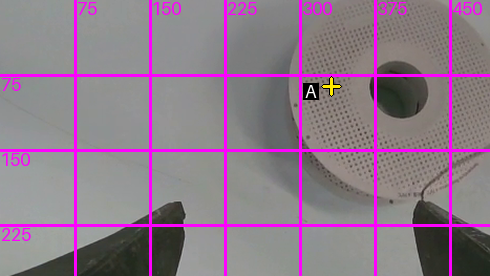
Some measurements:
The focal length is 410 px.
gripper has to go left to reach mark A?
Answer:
No
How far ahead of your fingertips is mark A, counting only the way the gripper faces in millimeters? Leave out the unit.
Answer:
196
